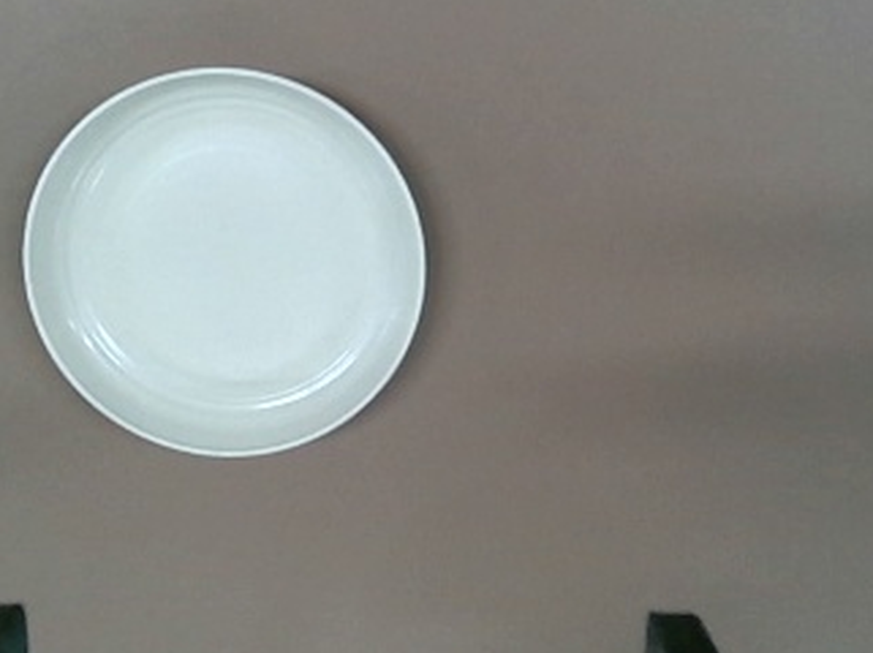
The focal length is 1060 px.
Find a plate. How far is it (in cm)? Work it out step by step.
Pixel: (224, 248)
Endpoints: (25, 262), (422, 262)
Apparent size = 422 - 25 = 397 px
Actual size: about 19.7 cm
Depth = focal length * actual size / apparent size = 1060 * 19.7 / 397 = 52.6 cm
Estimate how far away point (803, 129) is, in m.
0.531
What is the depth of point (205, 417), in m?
0.552
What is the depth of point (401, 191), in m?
0.516
